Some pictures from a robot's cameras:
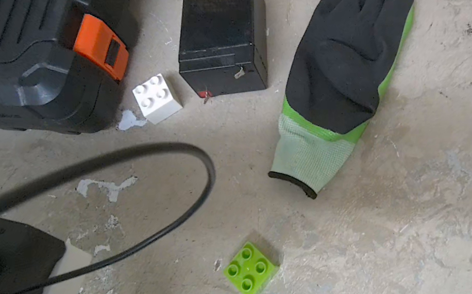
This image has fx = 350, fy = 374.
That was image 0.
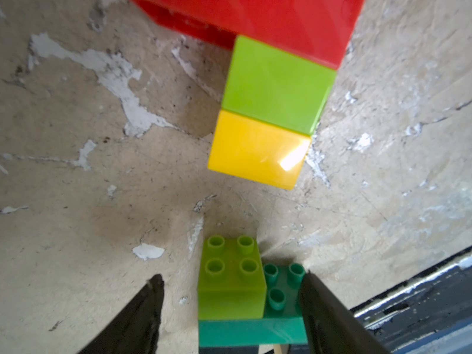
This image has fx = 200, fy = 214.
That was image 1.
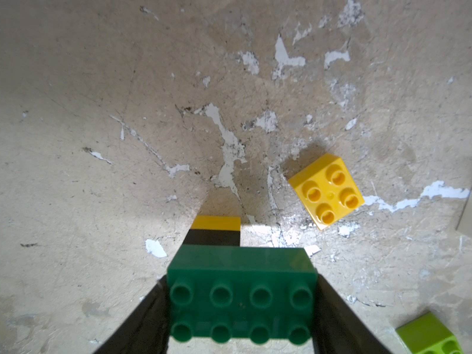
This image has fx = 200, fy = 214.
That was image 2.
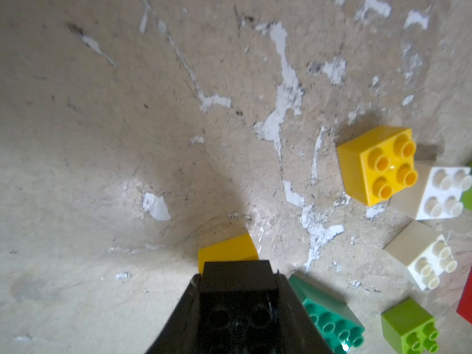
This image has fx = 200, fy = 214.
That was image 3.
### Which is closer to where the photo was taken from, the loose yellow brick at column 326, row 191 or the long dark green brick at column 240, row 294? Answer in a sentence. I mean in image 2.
The closer one is the long dark green brick.

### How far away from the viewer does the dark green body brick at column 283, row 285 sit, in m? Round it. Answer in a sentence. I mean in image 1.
It's 0.11 m away.

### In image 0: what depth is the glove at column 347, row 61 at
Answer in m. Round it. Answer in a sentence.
The depth is 0.31 m.

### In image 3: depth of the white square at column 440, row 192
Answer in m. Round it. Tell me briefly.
Maybe 0.12 m.

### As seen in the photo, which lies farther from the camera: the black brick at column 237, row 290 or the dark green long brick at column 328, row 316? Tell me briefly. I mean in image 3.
The dark green long brick, by depth.

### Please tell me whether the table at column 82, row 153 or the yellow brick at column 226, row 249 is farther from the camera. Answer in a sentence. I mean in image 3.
That's the yellow brick.

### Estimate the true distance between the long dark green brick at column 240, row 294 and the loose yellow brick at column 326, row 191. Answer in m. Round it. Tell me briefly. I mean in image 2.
Best guess: 0.07 m.

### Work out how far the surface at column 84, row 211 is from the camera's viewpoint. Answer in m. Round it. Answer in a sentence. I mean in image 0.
Its depth is about 0.38 m.

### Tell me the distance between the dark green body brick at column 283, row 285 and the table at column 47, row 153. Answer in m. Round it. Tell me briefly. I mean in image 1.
0.14 m

